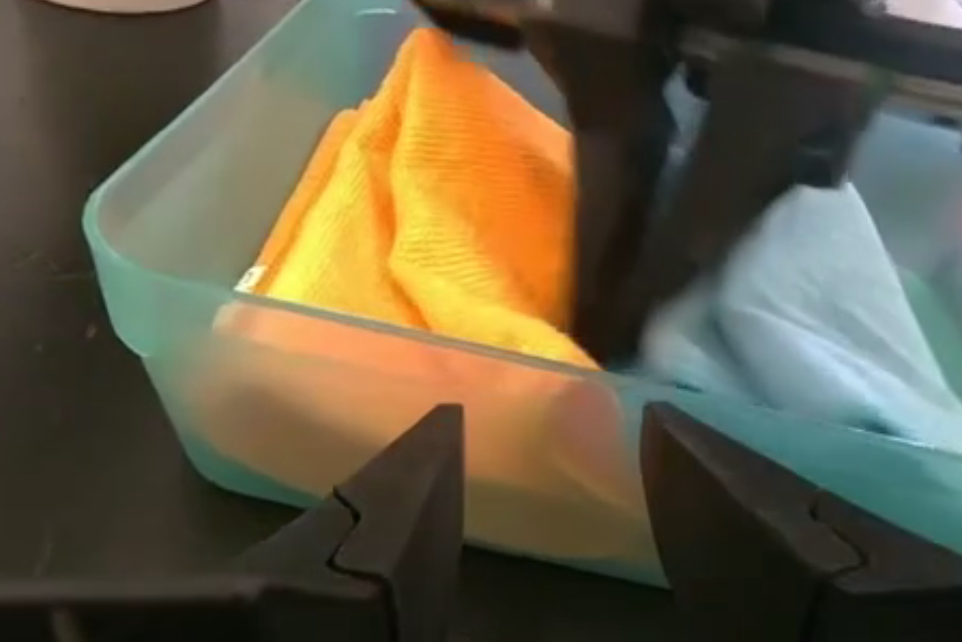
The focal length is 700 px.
So if I just push forward from here, do I pass within 30 mm of the light blue microfiber towel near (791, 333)? (Y/N)
=> N
Distance of the light blue microfiber towel from the lens? [millimeters] No need to be exact.
=> 159 mm
